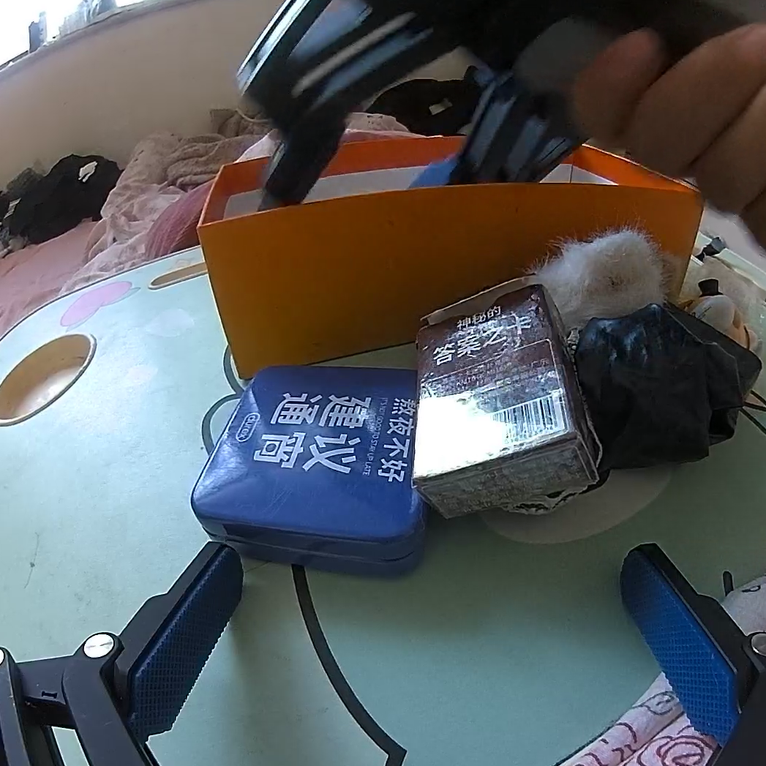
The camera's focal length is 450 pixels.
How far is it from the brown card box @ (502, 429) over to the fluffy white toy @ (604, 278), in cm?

7.4cm.

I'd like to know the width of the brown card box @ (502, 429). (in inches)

1.6in.

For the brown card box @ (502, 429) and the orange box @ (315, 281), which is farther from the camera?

The orange box.

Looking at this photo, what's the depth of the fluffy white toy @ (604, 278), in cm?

13.7cm.

